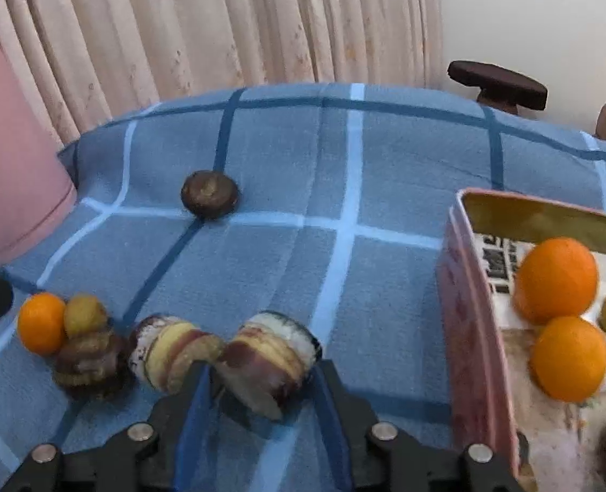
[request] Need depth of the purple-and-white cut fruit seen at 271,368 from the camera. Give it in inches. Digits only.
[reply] 4.2
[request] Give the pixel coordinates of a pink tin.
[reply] 476,350
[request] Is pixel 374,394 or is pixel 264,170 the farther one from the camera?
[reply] pixel 264,170
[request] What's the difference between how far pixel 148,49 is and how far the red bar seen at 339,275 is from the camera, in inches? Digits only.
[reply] No red bar in view
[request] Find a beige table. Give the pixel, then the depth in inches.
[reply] Not in frame
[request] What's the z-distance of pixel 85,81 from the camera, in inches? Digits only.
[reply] 26.5
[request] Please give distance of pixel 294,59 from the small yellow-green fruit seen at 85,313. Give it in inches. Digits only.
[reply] 48.8
